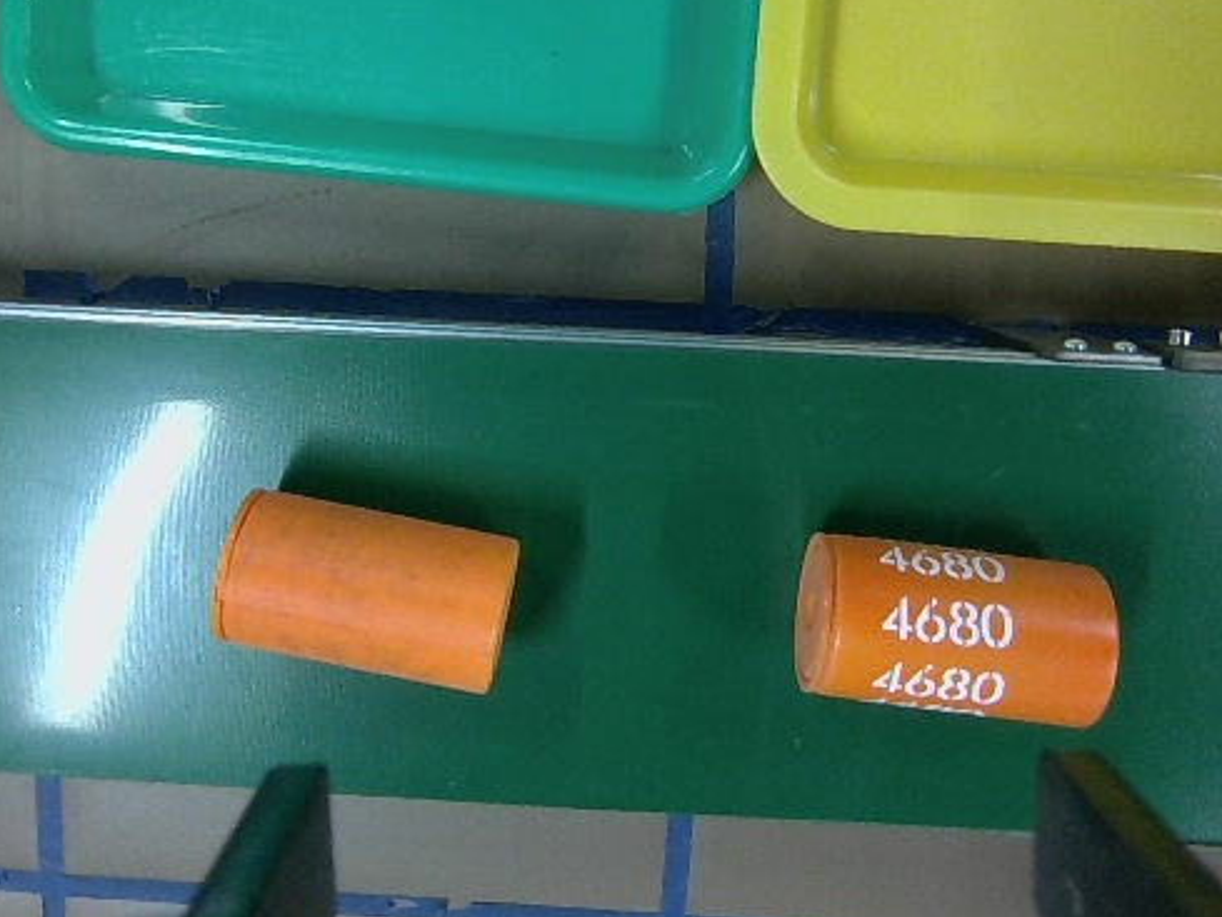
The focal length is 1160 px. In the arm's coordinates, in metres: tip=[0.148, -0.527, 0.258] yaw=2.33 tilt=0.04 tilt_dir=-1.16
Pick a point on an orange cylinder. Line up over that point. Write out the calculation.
Orange cylinder: pixel (903, 625)
Where the gripper would land: (654, 496)
Error right in the picture ≈ 0.067 m
Error up in the picture ≈ -0.031 m
Picture right, in the arm's axes = (cos(yaw), sin(yaw)) = (cos(2.33), sin(2.33)) = (-0.688, 0.725)
Picture up, in the arm's axes = (-sin(yaw), cos(yaw)) = (-0.725, -0.688)
Move = error right × picture right + error up × picture up = 0.067 × (-0.688, 0.725) + (-0.031) × (-0.725, -0.688) = (-0.024, 0.070) m
Target = tip + move = (0.148, -0.527) + (-0.024, 0.070) = (0.124, -0.457) m
Length of the move = √((-0.024)² + 0.070²) = 0.074 m
Lined up to begin with (within 0.02 m)? 0.074 ≥ 0.02, so no
